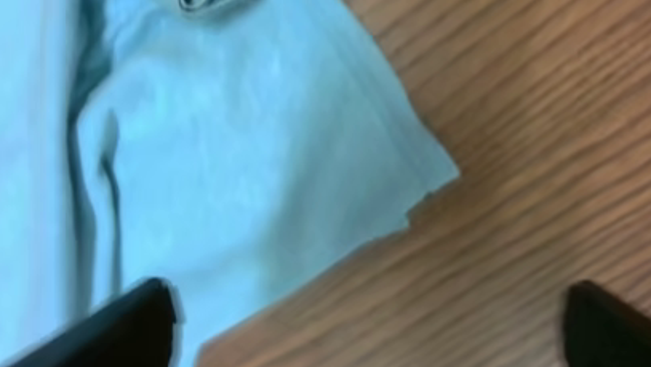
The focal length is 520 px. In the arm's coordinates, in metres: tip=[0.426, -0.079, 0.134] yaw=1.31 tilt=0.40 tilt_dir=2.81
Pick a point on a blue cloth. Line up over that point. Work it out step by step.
Blue cloth: pixel (139, 119)
Going straight down, the gripper lands at: (360, 186)
Gap right in the picture ≈ -0.100 m
Gap up in the picture ≈ 0.030 m
Picture right, in the arm's axes = (cos(yaw), sin(yaw)) = (cos(1.31), sin(1.31)) = (0.258, 0.966)
Picture up, in the arm's axes = (-sin(yaw), cos(yaw)) = (-0.966, 0.258)
Move = gap right × picture right + gap up × picture up = -0.100 × (0.258, 0.966) + 0.030 × (-0.966, 0.258) = (-0.055, -0.089) m
New position = tip + move = (0.426, -0.079) + (-0.055, -0.089) = (0.371, -0.168) m
Distance to move = √((-0.055)² + (-0.089)²) = 0.105 m
Already lined up (within 0.02 m)? 0.105 ≥ 0.02, so no
